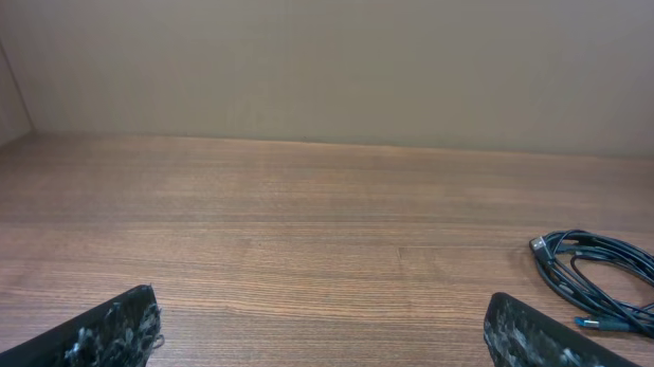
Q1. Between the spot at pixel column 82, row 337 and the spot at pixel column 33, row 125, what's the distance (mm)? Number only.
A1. 759

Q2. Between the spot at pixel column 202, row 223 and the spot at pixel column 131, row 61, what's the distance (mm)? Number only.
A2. 356

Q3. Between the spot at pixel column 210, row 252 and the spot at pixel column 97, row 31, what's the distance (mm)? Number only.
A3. 447

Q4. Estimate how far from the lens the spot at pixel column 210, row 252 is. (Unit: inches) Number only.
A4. 14.2

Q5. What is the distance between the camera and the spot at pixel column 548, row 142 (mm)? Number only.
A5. 622

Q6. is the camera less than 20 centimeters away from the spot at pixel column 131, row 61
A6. No.

